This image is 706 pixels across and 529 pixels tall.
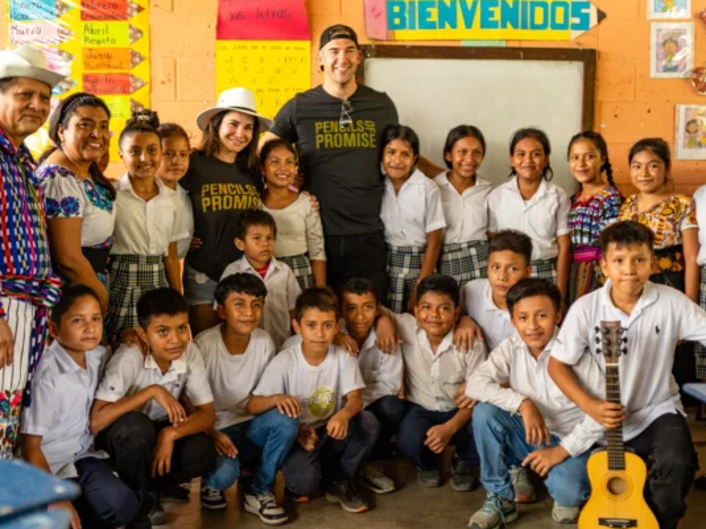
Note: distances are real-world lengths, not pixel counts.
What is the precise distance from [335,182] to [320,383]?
0.87 meters

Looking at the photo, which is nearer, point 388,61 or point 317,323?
point 317,323

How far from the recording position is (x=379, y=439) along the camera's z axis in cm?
323

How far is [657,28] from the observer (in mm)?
4109

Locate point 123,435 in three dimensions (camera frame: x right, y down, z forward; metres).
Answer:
(-0.73, 0.54, 2.63)

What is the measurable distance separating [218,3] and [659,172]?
2.13 meters

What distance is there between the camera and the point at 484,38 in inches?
158

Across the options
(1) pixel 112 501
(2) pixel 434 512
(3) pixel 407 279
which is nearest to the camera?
(1) pixel 112 501

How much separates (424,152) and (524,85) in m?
0.59

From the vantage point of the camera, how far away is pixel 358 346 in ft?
10.7

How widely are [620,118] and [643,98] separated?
0.15 m

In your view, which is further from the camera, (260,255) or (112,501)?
(260,255)

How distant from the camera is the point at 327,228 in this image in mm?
3461

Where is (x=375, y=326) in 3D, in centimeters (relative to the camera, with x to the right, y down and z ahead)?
(9, 25, 328)

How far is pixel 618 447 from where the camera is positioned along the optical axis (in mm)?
2552

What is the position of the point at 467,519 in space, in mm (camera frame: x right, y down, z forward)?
(398, 883, 2874)

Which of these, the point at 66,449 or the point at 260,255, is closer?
the point at 66,449

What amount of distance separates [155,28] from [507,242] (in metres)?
1.97

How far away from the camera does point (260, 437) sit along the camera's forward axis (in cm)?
298

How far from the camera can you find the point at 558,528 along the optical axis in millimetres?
2781

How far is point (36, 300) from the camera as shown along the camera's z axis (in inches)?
91.7

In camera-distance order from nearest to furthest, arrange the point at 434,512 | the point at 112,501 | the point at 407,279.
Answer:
the point at 112,501
the point at 434,512
the point at 407,279

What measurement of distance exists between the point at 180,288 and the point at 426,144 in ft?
5.02
